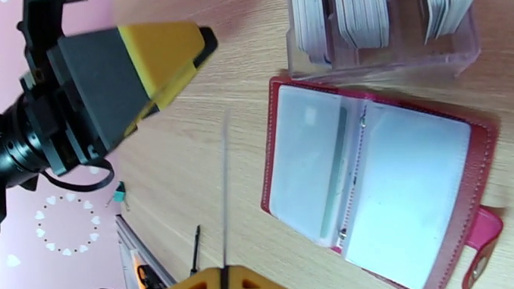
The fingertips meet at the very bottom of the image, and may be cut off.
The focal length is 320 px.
Is the card holder near (302, 158) left or right of the robot hand?

right

What's the forward offset of the card holder near (302, 158) from the fingertips along the tool axis? Answer in meters. No need to be exact.

0.11 m

